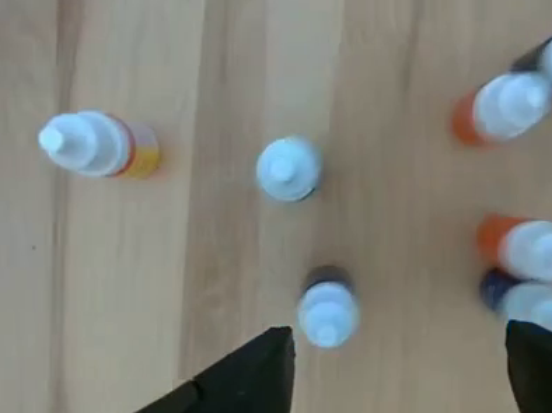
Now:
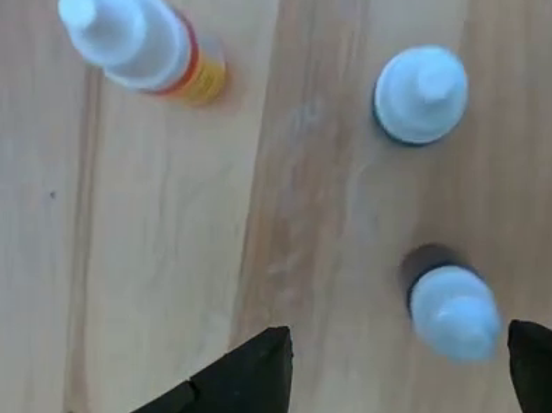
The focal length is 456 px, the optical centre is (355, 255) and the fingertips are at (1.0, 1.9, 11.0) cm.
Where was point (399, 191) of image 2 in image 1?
[296, 228]
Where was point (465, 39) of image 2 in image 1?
[333, 115]
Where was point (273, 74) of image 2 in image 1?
[196, 150]
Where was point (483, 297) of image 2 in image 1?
[351, 303]
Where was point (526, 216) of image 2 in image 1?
[391, 238]
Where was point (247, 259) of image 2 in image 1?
[187, 287]
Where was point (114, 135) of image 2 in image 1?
[80, 203]
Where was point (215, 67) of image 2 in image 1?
[150, 152]
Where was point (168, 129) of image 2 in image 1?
[121, 197]
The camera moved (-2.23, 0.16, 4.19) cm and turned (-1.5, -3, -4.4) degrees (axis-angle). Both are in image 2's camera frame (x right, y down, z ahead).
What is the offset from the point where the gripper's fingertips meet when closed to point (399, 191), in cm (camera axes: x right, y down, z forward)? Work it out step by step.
Match in image 1: (296, 228)
Lens distortion: small
Without the rotation = (296, 228) rotated by (1.5, 3, 4.4) degrees = (323, 213)
Shift in x = 323 − 399 = -76 px
Pixels from centre = 323 − 355 = -32 px
Depth = (focal length × move right − pixels from centre × move ahead) / shift = (456 × (-2.23) − (-32) × 4.19) / (-76) = (-1016.88 − (-134.08)) / (-76) = -882.8 / (-76) = 11.6 cm
Right of the camera = (x − centre x) × depth / focal length = (399 − 355) × 11.6 / 456 = 1.1 cm
Down from the camera = (y − centre y) × depth / focal length = (191 − 255) × 11.6 / 456 = -1.6 cm
From the fingertips = (right, down, depth) − fingertips = (1.1, -1.6, 11.6) − (1.0, 1.9, 11.0) = (0.1, -3.5, 0.6) cm
Between the fingers? no
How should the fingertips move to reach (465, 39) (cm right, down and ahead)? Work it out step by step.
Match in image 1: (333, 115)
Lens distortion: small
Without the rotation = (333, 115) rotated by (1.5, 3, 4.4) degrees = (368, 102)
Shift in x = 368 − 465 = -97 px
Pixels from centre = 368 − 355 = 13 px
Depth = (focal length × move right − pixels from centre × move ahead) / shift = (456 × (-2.23) − 13 × 4.19) / (-97) = (-1016.88 − 54.47) / (-97) = -1071.35 / (-97) = 11.0 cm
Right of the camera = (x − centre x) × depth / focal length = (465 − 355) × 11.0 / 456 = 2.7 cm
Down from the camera = (y − centre y) × depth / focal length = (39 − 255) × 11.0 / 456 = -5.2 cm
From the fingertips = (right, down, depth) − fingertips = (2.7, -5.2, 11.0) − (1.0, 1.9, 11.0) = (1.7, -7.1, 0.0) cm
Between the fingers? no
